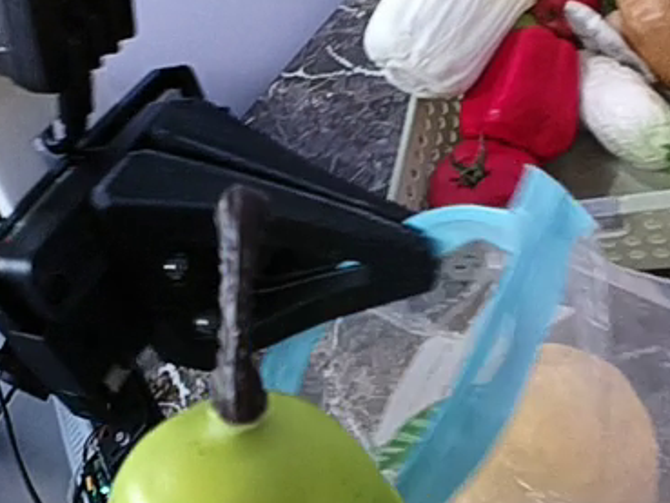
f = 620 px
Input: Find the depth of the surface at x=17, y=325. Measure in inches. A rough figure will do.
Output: ~5 inches
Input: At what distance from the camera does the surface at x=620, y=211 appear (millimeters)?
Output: ~281 millimeters
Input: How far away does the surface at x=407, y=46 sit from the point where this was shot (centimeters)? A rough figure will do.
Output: ~37 centimeters
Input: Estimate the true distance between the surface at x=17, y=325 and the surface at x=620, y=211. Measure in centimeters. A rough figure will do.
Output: ~26 centimeters
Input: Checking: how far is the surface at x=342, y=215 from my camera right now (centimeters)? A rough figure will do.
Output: ~14 centimeters
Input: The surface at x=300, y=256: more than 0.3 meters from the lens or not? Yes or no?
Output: no
